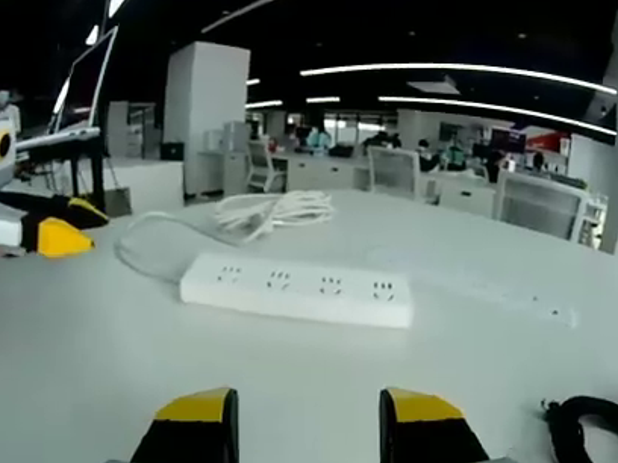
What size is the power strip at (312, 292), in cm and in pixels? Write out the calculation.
Physical size: about 20.2 cm
Edges: (182, 277), (413, 304)
Size in the image = sqrt((413 - 182)^2 + (304 - 277)^2) = 233 px
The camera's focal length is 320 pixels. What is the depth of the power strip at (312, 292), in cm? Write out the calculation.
Depth = focal length * physical size / size in the image = 320 * 20.2 / 233 = 27.7 cm
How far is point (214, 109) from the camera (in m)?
3.744
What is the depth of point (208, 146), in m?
3.813
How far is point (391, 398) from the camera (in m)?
0.092
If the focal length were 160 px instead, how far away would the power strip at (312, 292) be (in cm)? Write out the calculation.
Depth = focal length * physical size / size in the image = 160 * 20.2 / 233 = 13.9 cm
